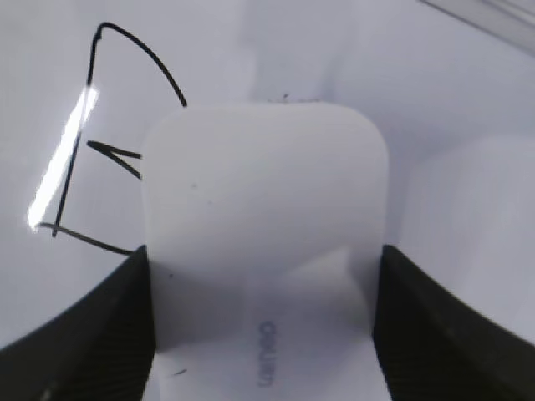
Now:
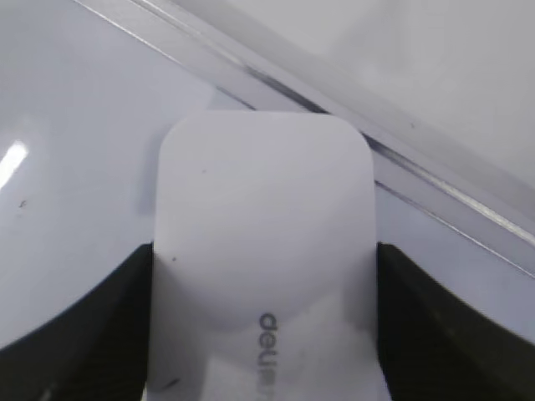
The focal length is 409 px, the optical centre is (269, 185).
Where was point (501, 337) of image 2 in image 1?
on the gripper
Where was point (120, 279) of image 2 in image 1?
on the gripper
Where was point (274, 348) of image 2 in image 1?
moved
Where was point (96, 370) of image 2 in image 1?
on the gripper
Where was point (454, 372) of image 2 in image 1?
on the gripper
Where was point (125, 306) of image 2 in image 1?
on the gripper
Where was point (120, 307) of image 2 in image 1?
on the gripper
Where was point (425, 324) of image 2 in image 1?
on the gripper
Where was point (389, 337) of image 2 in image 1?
on the gripper
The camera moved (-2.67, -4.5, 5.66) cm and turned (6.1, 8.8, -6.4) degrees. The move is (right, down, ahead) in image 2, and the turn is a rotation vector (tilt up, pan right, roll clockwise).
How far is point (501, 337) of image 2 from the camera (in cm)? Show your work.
In image 1: it moves with the camera, so can't triangulate
Estimated depth ≈ 7.5 cm
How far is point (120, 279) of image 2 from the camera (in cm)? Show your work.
In image 1: it moves with the camera, so can't triangulate
Estimated depth ≈ 9.3 cm
